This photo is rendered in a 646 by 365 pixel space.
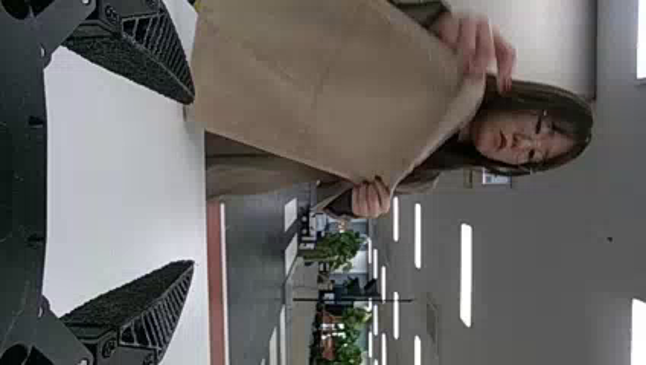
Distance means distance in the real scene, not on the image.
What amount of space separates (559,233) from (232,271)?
116.32 inches

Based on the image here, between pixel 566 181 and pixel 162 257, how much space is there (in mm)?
2649

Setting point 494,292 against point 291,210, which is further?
point 291,210

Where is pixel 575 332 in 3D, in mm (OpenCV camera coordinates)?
(1715, 1032, 2223)

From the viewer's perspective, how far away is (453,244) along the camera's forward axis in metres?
4.564

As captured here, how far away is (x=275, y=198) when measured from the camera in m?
5.834

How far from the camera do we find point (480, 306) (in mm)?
3693

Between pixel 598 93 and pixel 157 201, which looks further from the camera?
pixel 598 93

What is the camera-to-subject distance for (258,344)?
4415 millimetres

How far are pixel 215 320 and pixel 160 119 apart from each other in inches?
114.74

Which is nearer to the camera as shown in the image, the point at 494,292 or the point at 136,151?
the point at 136,151

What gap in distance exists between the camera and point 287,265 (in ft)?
23.152

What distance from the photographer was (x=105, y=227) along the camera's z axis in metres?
0.398

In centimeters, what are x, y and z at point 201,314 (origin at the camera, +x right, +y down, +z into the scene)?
(-23.8, 26.2, 64.6)

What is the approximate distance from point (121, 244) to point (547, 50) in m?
2.468

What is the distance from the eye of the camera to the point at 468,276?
13.194 ft

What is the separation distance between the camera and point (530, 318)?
8.977 ft
